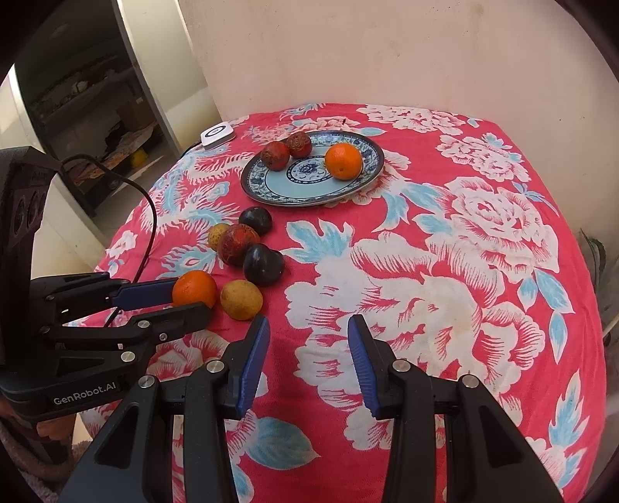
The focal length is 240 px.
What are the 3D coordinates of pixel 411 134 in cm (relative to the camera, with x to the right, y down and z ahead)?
(13.4, -16.8, 26.4)

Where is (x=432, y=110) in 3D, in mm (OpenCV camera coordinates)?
(208, -254, 306)

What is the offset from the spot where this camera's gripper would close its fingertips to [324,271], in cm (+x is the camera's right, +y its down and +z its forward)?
(0.9, -2.9, 3.1)

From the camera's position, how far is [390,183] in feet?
0.674

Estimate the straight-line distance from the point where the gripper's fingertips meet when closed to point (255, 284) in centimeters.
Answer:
4.9

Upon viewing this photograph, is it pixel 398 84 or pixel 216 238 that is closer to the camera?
pixel 216 238

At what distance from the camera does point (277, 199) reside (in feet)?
0.687

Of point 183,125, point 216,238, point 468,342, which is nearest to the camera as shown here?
point 468,342

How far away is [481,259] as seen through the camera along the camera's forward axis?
0.458 feet

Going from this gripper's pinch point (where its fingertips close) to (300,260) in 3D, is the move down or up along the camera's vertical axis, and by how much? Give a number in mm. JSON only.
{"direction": "up", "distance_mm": 36}

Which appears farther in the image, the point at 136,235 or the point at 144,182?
the point at 144,182

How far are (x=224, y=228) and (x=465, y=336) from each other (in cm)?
18.7

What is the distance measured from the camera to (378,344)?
94 millimetres

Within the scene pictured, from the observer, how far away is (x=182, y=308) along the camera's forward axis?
4.94 inches

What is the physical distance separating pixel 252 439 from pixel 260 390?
31mm

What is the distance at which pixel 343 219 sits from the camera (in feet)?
0.615

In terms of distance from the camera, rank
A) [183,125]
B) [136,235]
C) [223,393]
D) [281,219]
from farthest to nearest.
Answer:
1. [183,125]
2. [136,235]
3. [281,219]
4. [223,393]

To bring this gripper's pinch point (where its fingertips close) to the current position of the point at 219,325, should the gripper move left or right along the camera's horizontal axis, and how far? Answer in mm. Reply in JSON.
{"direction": "left", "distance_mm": 62}

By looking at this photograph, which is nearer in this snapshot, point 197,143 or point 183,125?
point 197,143

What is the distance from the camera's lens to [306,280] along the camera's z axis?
16.0 centimetres

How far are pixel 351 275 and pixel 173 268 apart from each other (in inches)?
6.21

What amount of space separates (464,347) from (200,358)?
0.165m

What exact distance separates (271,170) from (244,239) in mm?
126

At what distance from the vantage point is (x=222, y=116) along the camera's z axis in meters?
0.425

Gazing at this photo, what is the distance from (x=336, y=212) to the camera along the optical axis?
0.194 metres

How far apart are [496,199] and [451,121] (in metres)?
0.202

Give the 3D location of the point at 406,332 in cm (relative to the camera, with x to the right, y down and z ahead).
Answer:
(5.5, 4.2, 12.6)
